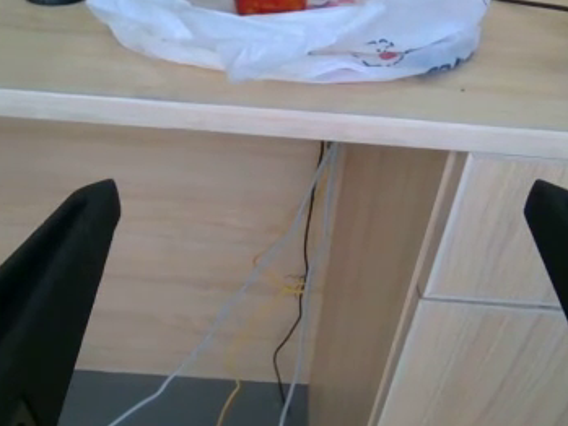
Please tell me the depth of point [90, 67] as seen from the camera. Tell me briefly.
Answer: Measured from the camera, point [90, 67] is 36.4 cm away.
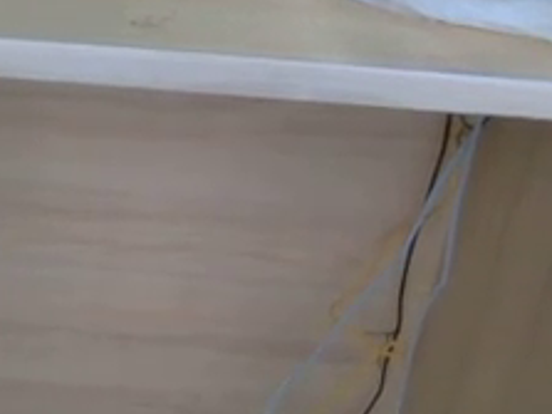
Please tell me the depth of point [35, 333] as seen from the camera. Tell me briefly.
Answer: Measured from the camera, point [35, 333] is 106.2 cm away.
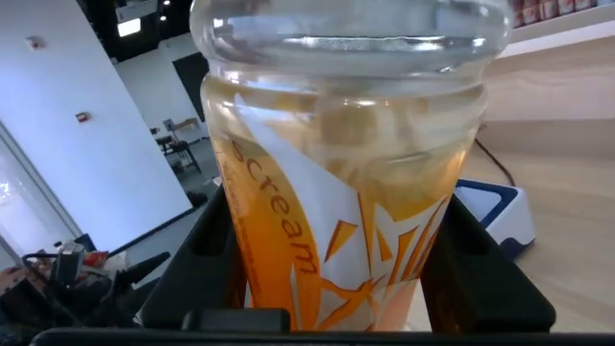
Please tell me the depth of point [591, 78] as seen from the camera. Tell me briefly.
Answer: Measured from the camera, point [591, 78] is 50.2 cm away.
